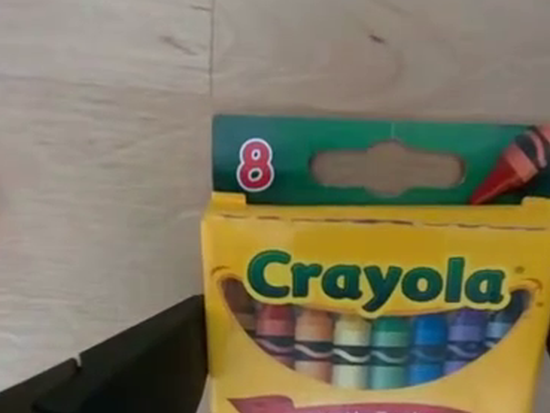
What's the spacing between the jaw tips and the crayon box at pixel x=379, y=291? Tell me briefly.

Estimated at 16 millimeters.

